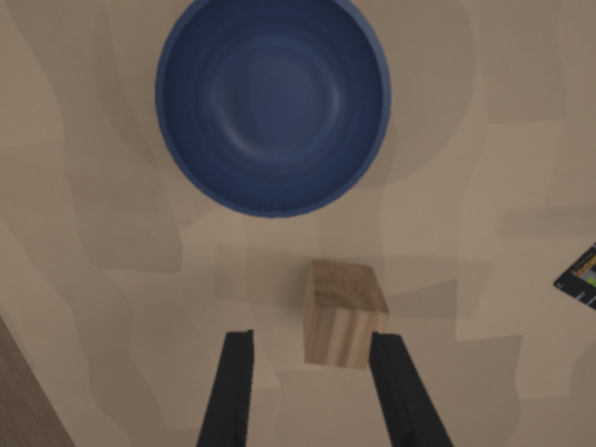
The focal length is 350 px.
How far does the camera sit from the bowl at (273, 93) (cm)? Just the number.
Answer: 15.1
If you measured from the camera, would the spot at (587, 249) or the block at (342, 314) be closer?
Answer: block at (342, 314)
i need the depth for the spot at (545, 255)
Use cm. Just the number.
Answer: 19.0
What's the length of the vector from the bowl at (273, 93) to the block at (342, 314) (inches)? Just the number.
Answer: 4.0
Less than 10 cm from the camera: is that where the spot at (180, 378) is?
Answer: No
